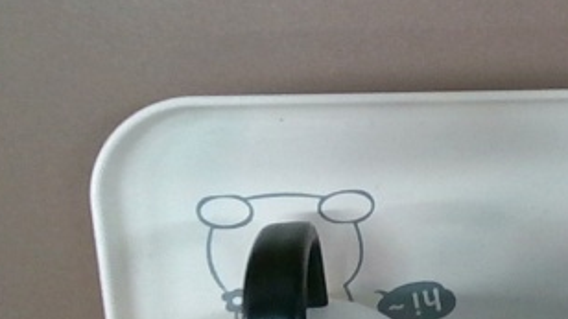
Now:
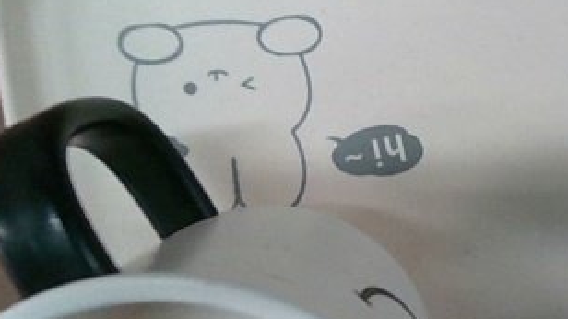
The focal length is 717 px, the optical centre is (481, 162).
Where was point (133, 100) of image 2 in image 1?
[209, 259]
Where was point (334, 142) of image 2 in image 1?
[380, 295]
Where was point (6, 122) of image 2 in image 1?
[102, 275]
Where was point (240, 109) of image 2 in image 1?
hidden
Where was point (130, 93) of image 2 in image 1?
[205, 253]
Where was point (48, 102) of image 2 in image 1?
[136, 259]
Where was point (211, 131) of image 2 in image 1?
hidden
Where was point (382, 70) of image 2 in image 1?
[424, 237]
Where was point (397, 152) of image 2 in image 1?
[433, 303]
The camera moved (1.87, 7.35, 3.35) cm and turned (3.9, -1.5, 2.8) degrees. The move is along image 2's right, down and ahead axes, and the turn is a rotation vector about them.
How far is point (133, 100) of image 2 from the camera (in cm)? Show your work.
Same point in image 1: (209, 259)
Lens distortion: small
With the camera's turn undone = (209, 259) rotated by (-3.9, 1.5, -2.8) degrees = (233, 321)
Disparity in y = 321 − 100 = 221 px
Pixels from centre = 321 − 162 = 159 px
Depth = (focal length × move down − pixels from centre × move ahead) ÷ disparity = (717 × 7.35 − 159 × 3.35) ÷ 221 = (5269.95 − 532.65) ÷ 221 = 4737.3 ÷ 221 = 21.4 cm
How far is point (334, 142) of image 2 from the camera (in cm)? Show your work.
Same point in image 1: (380, 295)
Lens distortion: small
With the camera's turn undone = (380, 295) rotated by (-3.9, 1.5, -2.8) degrees = (406, 350)
Disparity in y = 350 − 142 = 208 px
Pixels from centre = 350 − 162 = 188 px
Depth = (focal length × move down − pixels from centre × move ahead) ÷ disparity = (717 × 7.35 − 188 × 3.35) ÷ 208 = (5269.95 − 629.8) ÷ 208 = 4640.15 ÷ 208 = 22.3 cm
